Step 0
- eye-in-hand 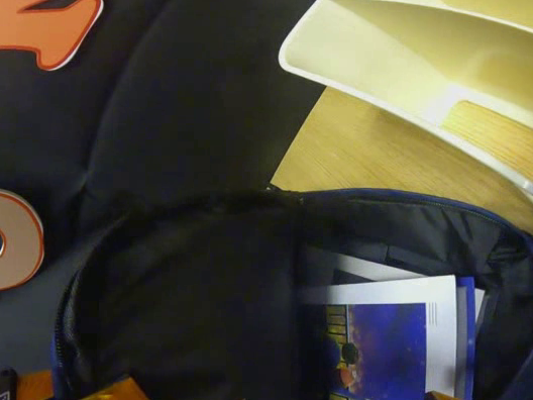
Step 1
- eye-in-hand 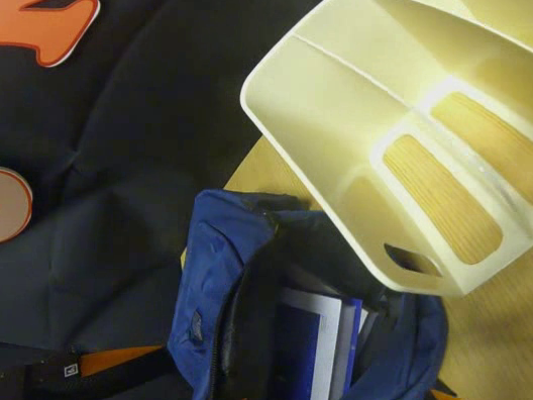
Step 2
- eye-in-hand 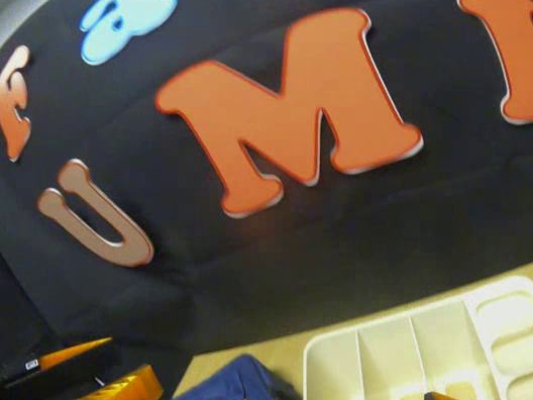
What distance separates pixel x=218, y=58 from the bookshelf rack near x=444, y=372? ~26.1 inches
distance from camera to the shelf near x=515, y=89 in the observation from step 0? ~8.5 inches
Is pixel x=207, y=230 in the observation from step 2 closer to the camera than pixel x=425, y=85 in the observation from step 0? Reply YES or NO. NO
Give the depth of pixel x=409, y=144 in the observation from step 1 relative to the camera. ~12.6 inches
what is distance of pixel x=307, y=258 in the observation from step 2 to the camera ~23.8 inches
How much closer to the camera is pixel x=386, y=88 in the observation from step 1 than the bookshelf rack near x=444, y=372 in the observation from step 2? 3.1 inches
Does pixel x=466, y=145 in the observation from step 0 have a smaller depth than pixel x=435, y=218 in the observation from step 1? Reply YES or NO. YES
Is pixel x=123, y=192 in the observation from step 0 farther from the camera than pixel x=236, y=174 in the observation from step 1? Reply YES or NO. NO
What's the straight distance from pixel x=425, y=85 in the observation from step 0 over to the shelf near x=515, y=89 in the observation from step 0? ~3.5 inches
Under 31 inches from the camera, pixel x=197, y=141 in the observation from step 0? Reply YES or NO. YES
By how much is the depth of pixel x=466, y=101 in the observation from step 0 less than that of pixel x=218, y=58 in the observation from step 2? 7.7 inches
